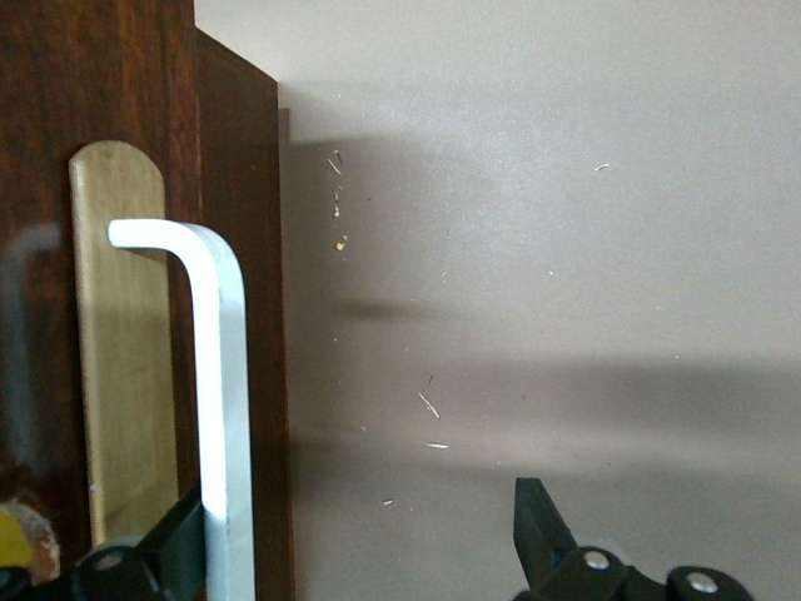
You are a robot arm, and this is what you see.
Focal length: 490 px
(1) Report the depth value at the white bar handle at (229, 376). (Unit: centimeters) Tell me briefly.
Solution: 12.2 cm, roughly.
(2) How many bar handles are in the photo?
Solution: There is one bar handle.
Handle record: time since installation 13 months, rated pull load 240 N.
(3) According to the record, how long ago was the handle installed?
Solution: The handle was installed 13 months ago.
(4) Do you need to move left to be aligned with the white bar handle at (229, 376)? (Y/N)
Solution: Y.
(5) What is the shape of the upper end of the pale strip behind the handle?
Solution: Rounded
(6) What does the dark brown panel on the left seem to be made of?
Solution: It seems to be made of wood.
